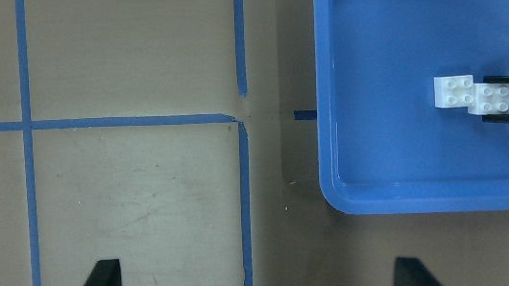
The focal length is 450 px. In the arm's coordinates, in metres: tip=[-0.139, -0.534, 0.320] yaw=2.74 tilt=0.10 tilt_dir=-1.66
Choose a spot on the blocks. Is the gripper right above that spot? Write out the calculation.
Blocks: at (454, 91)
Where the gripper would land: (249, 151)
Gap right in the picture ≈ 0.212 m
Gap up in the picture ≈ 0.062 m
Picture right, in the arm's axes = (cos(yaw), sin(yaw)) = (cos(2.74), sin(2.74)) = (-0.920, 0.391)
Picture up, in the arm's axes = (-sin(yaw), cos(yaw)) = (-0.391, -0.920)
Move = gap right · picture right + gap up · picture up = 0.212 · (-0.920, 0.391) + 0.062 · (-0.391, -0.920) = (-0.219, 0.026) m
New position = tip + move = (-0.139, -0.534) + (-0.219, 0.026) = (-0.358, -0.508) m
Length of the move = √((-0.219)² + 0.026²) = 0.221 m
Lined up (within 0.02 m)? 0.221 ≥ 0.02, so no
